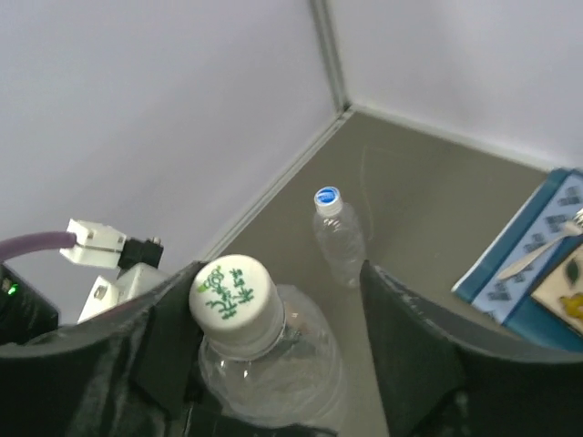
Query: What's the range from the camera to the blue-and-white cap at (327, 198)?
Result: The blue-and-white cap at (327, 198) sits about 0.444 m away.
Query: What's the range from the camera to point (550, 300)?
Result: Point (550, 300) sits about 0.481 m away.
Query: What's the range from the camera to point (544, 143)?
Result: Point (544, 143) sits about 0.615 m away.
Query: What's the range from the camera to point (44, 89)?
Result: Point (44, 89) sits about 0.462 m away.
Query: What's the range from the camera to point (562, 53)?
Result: Point (562, 53) sits about 0.503 m away.
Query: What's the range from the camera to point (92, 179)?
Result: Point (92, 179) sits about 0.556 m away.
